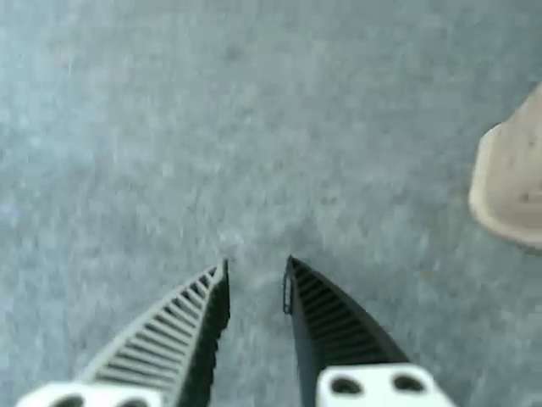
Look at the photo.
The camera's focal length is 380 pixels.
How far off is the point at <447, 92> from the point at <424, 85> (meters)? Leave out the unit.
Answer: 0.015
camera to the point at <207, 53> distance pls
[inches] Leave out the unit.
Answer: 10.0
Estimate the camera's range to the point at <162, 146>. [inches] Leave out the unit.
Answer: 8.9
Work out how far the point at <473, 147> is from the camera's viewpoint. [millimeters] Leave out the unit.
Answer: 223
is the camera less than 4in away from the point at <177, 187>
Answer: nope
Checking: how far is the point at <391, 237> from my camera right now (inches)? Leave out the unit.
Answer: 8.0
